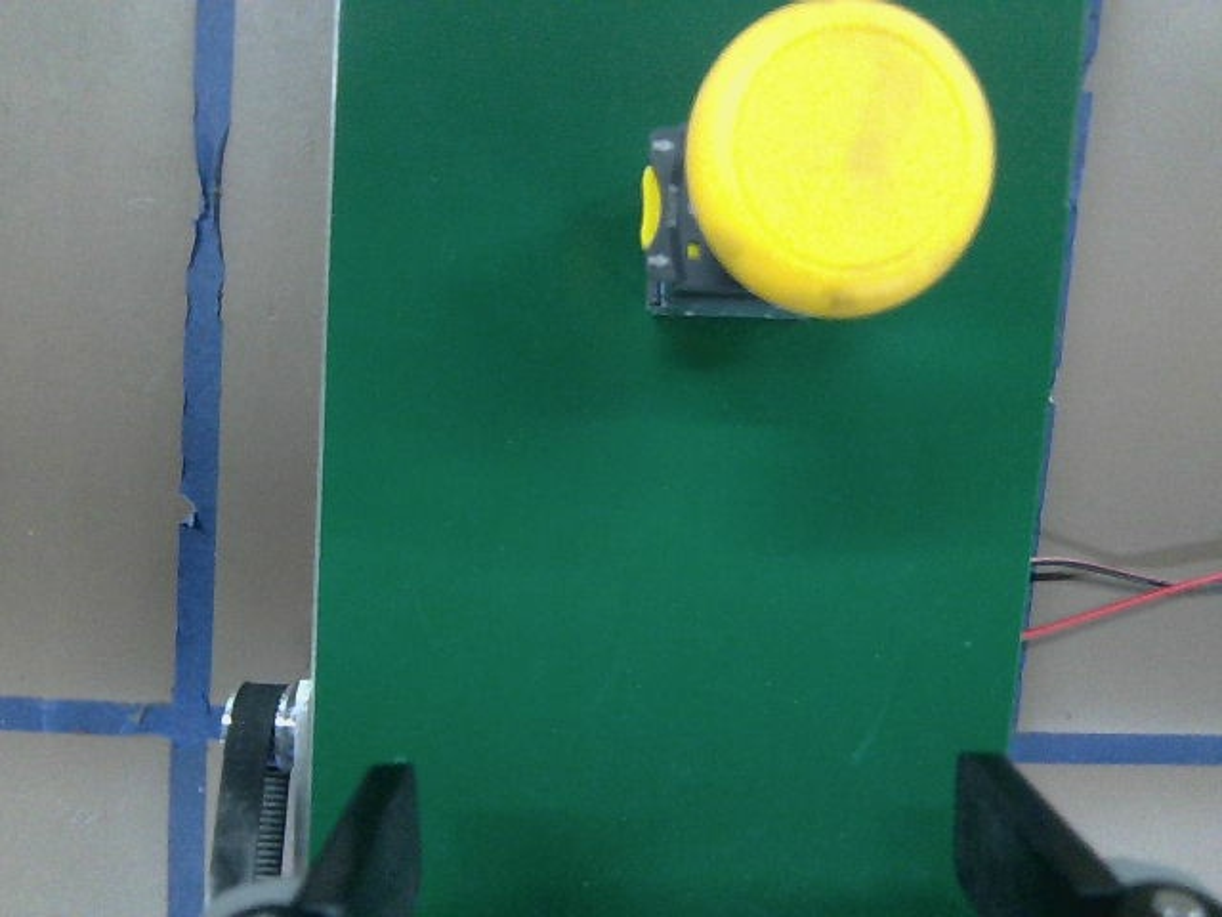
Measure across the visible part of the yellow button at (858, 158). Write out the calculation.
True size ≈ 4.3 cm
Edges: (686, 158), (993, 158)
Size in the image = 993 - 686 = 307 px
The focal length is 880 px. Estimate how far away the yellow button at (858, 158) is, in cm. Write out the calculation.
Depth = focal length × true size / size in the image = 880 × 4.3 / 307 = 12.3 cm
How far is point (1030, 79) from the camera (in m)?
0.180
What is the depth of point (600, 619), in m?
0.184
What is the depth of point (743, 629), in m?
0.187
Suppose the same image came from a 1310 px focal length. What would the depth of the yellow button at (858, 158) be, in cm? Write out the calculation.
Depth = focal length × true size / size in the image = 1310 × 4.3 / 307 = 18.3 cm
